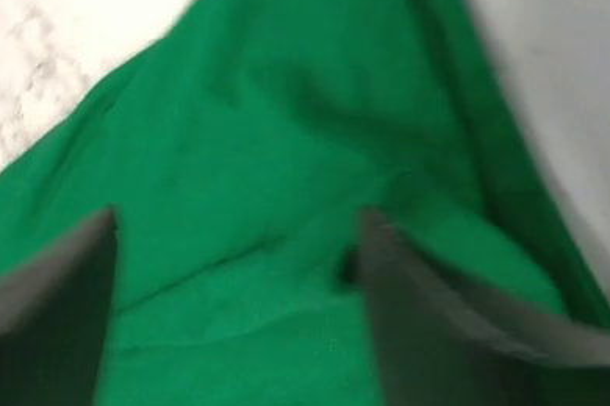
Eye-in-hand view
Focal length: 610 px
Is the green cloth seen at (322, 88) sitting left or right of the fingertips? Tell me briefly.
Confirmed: right.
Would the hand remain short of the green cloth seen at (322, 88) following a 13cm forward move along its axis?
no
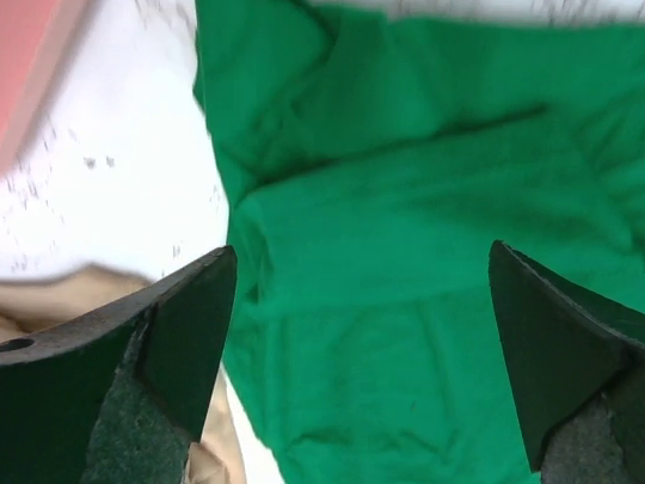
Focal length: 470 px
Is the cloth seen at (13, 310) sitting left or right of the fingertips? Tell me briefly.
Confirmed: left.
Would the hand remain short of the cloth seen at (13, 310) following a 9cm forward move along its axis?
no
